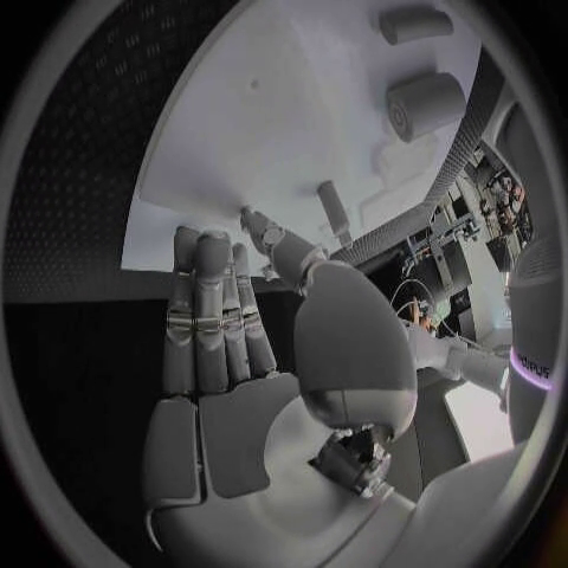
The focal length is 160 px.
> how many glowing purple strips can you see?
just one
> does the camera sit more than 7 cm from the thin peg at pixel (335,212)
Format: JSON
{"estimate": true}
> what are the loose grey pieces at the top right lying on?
a flat white board
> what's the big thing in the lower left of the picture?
it's a grey robot hand with jointed fingers.
> Depth-wise, which is further back, the board at pixel (273,118) or the spot at pixel (189,220)? Format: JSON
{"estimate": "spot at pixel (189,220)"}
